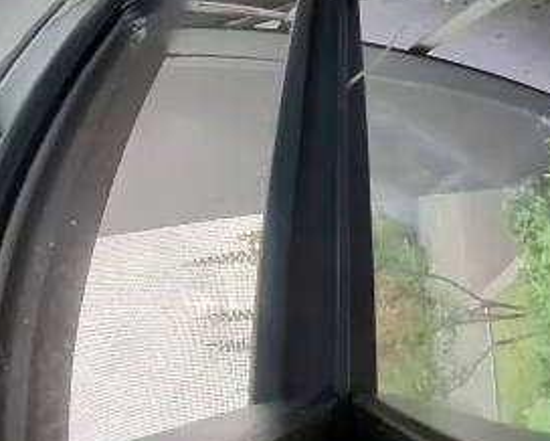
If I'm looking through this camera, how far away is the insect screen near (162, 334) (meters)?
0.309
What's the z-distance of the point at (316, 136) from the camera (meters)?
0.139
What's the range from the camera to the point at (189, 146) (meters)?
0.410
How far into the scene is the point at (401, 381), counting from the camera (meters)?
0.278
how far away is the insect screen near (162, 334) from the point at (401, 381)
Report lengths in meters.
0.255
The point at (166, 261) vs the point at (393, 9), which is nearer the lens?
point at (166, 261)
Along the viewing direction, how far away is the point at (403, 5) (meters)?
0.394
